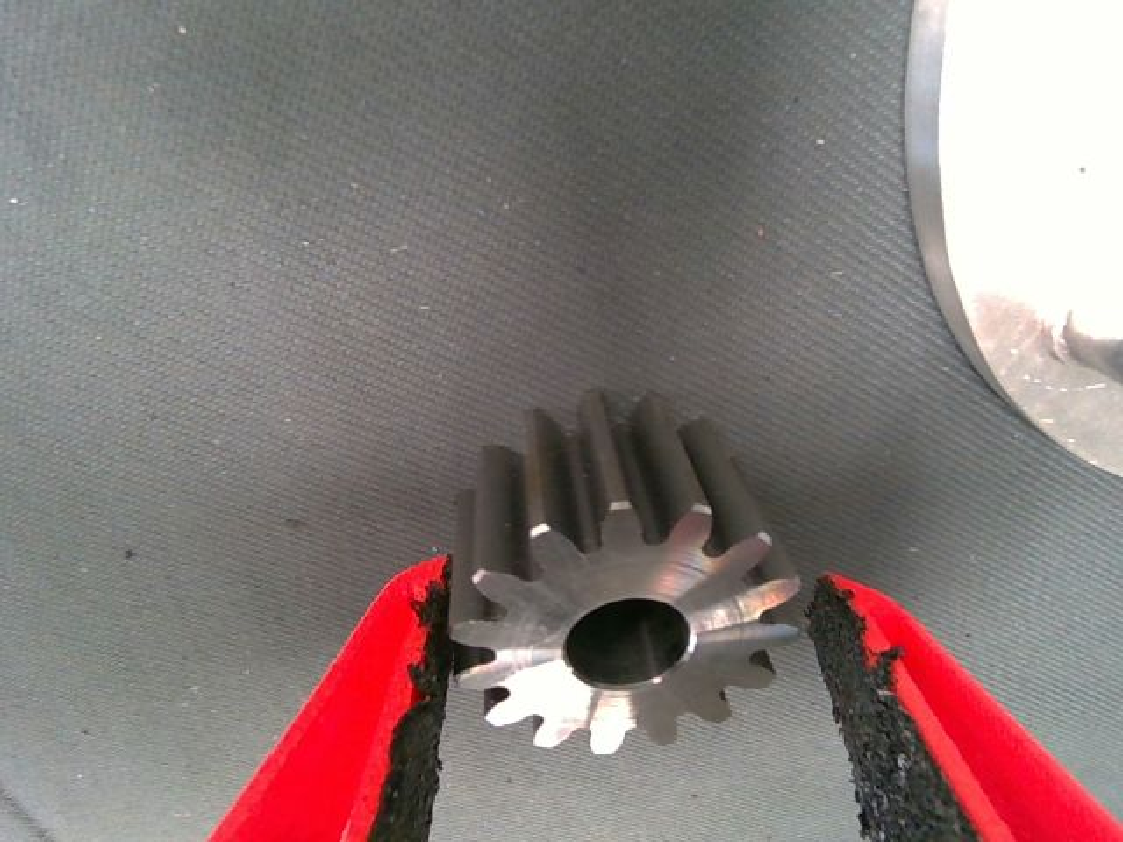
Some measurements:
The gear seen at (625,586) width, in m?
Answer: 0.041
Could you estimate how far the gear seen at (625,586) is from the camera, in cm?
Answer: 7.6
